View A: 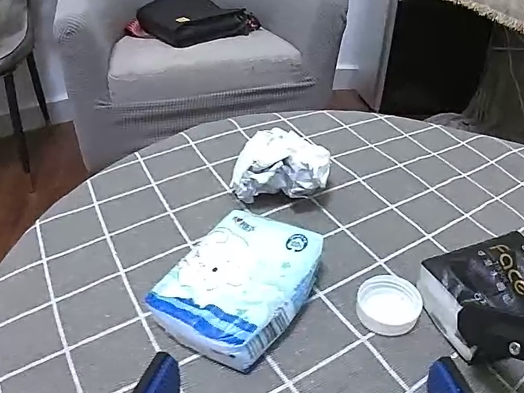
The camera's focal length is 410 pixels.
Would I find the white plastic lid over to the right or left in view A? Right.
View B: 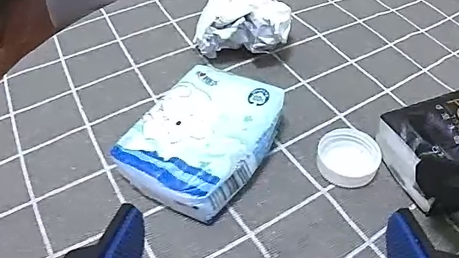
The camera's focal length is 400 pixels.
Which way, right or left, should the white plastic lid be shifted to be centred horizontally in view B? Left.
